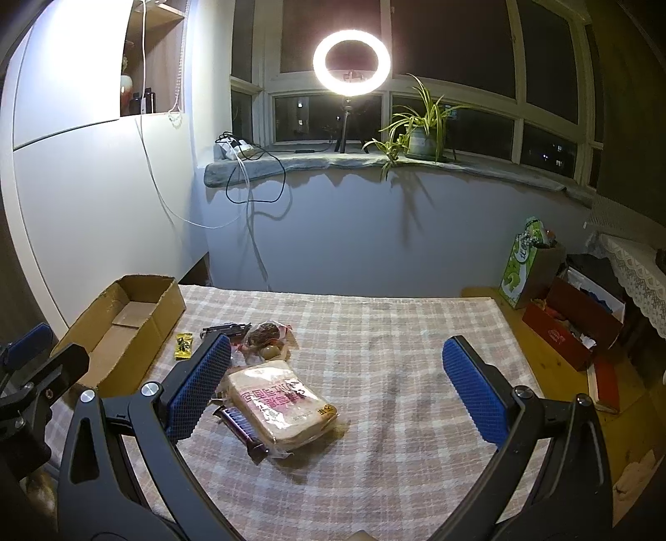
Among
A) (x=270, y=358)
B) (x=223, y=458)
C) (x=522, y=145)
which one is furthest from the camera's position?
(x=522, y=145)

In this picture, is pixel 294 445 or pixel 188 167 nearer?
pixel 294 445

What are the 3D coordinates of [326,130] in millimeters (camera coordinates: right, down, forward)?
(-48, -787, 1378)

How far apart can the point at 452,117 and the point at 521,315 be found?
118.5 centimetres

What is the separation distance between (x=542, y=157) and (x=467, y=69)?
78.0 centimetres

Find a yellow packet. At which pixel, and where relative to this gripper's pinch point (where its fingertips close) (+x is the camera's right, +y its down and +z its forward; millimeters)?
(183, 345), offset (-232, 89, 198)

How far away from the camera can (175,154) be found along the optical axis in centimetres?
63.3

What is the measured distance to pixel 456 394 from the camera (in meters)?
0.27

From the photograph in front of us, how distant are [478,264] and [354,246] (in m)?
0.45

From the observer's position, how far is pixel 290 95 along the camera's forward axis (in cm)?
126.9

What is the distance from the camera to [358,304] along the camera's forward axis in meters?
0.43

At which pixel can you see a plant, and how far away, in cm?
(420, 133), 65.3 cm

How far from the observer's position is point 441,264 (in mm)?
839

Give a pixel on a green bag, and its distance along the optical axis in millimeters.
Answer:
(526, 266), 685 millimeters

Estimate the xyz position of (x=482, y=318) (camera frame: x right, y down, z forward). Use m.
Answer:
(0.255, 0.096, 0.385)

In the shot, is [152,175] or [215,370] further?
[152,175]

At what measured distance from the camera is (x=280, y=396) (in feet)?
0.78

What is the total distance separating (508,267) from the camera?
0.78 m

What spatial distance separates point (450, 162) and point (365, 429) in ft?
2.48

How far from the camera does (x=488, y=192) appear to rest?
0.70 m
